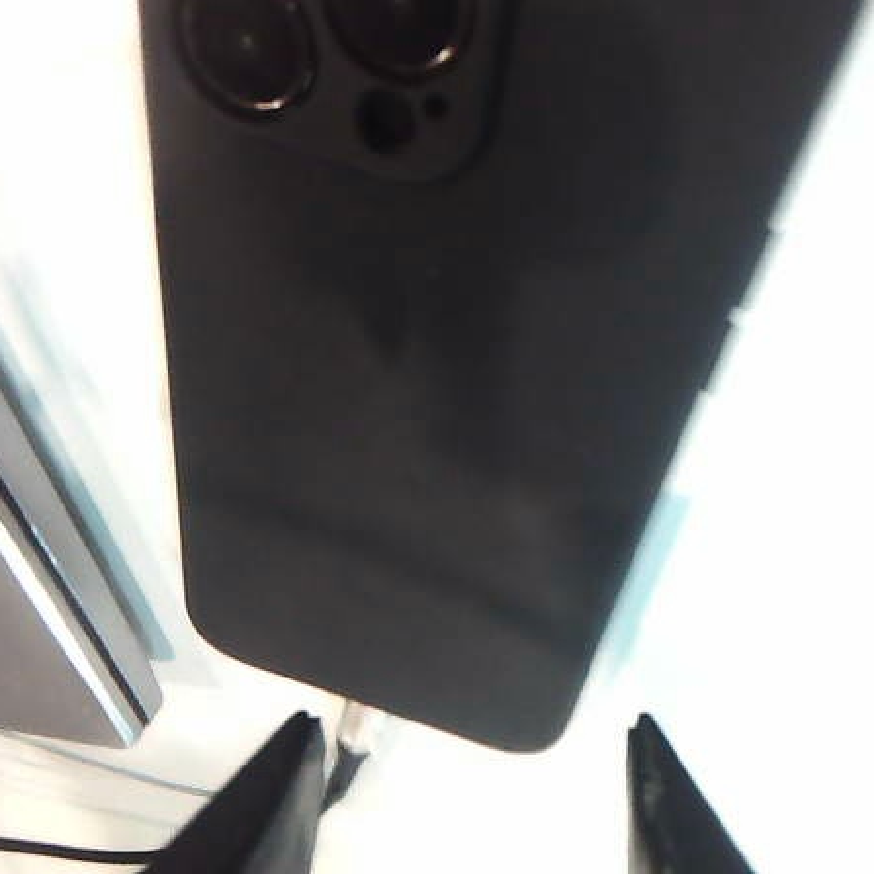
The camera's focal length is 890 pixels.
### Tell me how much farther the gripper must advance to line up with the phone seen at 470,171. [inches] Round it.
2 in

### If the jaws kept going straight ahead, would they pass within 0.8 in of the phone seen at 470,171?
No

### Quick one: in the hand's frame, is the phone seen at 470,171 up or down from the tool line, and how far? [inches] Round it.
2 in up

